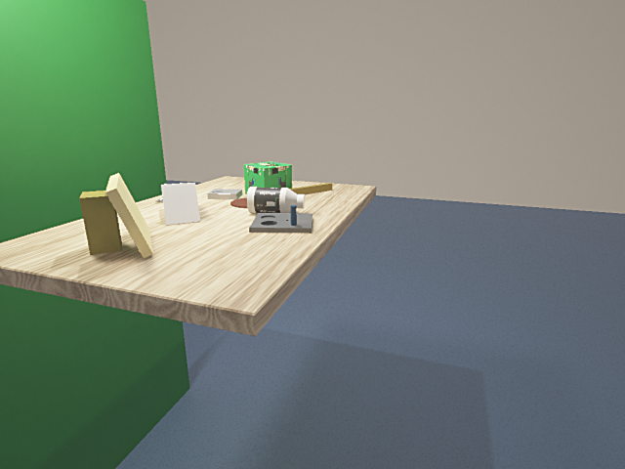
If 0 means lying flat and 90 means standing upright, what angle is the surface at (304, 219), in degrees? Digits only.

0

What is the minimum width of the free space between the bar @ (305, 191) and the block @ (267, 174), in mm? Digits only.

10

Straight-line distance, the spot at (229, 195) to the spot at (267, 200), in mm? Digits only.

189

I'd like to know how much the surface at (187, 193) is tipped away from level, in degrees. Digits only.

61

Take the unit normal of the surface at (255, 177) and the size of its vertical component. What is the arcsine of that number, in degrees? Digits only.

0

